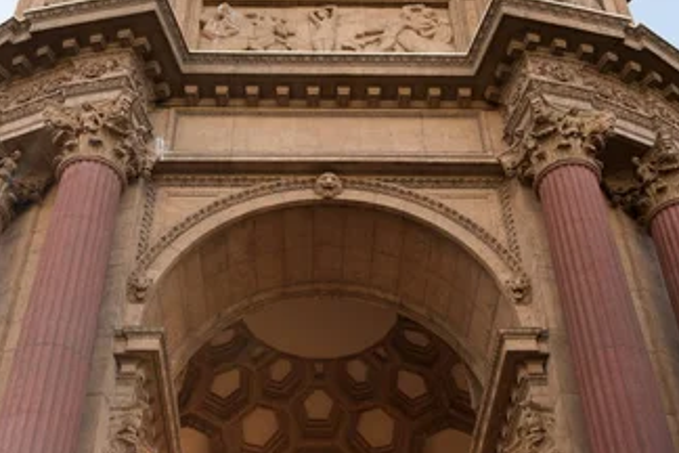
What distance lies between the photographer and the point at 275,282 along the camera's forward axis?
20.0 metres

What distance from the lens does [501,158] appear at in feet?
61.0

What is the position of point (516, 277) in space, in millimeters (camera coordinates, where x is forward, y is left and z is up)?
(17077, -3000, -874)

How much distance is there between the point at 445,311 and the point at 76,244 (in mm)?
7306

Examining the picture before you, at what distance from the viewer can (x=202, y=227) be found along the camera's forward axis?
17.9 m

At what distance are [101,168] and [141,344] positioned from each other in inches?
125

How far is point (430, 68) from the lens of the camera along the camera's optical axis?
64.5 feet

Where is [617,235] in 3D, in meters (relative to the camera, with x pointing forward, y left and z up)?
(17.96, -4.93, -0.17)

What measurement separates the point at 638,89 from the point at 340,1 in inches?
265

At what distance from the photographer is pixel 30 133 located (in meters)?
17.8

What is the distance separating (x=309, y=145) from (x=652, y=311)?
6.94 meters

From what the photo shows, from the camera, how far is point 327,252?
1959cm

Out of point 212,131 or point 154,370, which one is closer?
point 154,370

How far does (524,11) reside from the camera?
18.8m

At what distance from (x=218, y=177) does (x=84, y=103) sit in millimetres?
2728

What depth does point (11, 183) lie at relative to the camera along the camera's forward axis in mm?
17797

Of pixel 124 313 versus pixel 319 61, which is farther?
pixel 319 61

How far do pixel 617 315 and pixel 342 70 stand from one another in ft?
24.7

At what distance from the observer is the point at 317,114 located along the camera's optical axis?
779 inches

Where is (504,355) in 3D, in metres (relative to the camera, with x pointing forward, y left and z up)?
(15.86, -2.60, -2.04)
